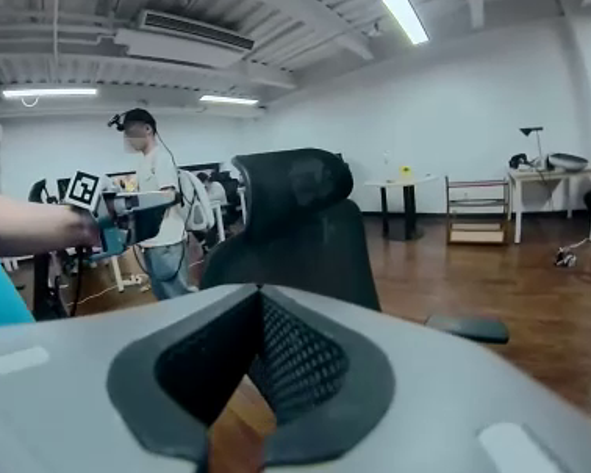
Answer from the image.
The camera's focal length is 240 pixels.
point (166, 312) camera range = 8.8 cm
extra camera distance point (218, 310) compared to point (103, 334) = 3.1 cm
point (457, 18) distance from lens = 212.5 cm
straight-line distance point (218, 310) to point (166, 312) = 2.0 cm
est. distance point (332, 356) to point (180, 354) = 4.8 cm
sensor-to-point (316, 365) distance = 8.7 cm
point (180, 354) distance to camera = 7.4 cm
